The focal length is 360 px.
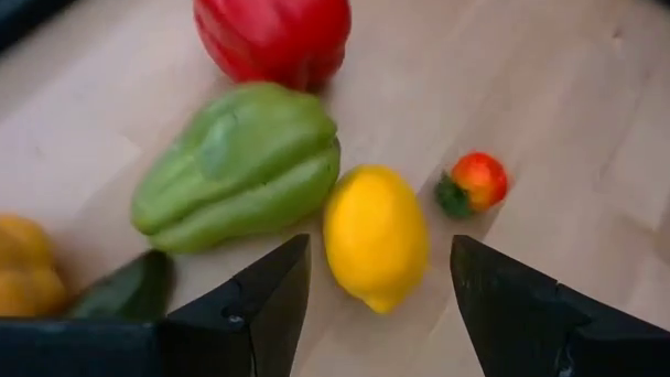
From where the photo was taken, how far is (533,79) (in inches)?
10.19

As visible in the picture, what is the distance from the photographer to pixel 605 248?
8.82 inches

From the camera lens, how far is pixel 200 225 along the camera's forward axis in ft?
0.512

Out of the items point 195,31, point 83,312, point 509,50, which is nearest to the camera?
point 83,312

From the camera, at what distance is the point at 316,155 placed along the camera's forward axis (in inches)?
6.39

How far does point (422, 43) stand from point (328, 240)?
0.170 metres

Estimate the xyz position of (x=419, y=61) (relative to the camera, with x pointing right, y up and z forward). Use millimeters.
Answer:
(59, 89, 250)

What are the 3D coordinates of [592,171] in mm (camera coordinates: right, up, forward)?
(177, 12, 241)

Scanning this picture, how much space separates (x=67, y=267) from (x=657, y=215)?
35.8 centimetres

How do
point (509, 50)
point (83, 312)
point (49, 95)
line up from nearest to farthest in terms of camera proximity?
point (83, 312) → point (49, 95) → point (509, 50)

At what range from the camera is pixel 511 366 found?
6.3 cm

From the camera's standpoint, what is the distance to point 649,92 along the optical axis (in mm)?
271

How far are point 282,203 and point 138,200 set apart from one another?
64 mm

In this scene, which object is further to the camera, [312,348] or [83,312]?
[312,348]

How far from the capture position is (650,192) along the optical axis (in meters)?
0.242

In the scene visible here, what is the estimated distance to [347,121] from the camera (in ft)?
0.743

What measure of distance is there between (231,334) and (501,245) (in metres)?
0.202

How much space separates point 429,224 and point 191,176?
0.135 m

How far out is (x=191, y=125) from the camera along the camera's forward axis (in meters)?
0.162

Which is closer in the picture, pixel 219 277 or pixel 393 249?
pixel 393 249

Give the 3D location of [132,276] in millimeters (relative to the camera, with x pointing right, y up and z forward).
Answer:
(-91, -40, 161)

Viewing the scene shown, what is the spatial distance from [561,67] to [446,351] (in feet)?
0.736

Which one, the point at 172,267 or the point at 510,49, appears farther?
the point at 510,49
